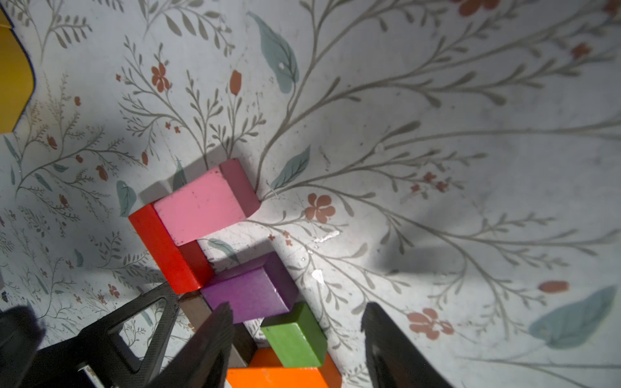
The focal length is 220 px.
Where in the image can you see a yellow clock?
[14,67]

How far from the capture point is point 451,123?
8.0 centimetres

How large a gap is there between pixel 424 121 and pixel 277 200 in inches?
2.95

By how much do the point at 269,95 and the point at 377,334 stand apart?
10.2 cm

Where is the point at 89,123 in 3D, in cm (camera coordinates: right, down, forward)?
(-14.8, -4.4, 15.1)

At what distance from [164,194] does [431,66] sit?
0.531ft

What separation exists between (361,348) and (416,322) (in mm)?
40

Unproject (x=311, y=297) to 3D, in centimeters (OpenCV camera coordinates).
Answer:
(0.6, 6.1, 13.2)

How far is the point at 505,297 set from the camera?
9.3 cm

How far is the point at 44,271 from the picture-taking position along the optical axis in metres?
0.273

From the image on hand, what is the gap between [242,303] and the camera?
13.4 centimetres

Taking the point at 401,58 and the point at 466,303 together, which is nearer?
the point at 401,58

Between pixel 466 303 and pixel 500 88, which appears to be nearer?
pixel 500 88

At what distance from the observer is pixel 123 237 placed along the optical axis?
18.3 cm

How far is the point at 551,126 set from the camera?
0.072m

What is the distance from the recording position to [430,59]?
3.02 inches

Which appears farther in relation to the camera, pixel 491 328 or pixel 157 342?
pixel 157 342

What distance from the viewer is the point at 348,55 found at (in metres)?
0.085
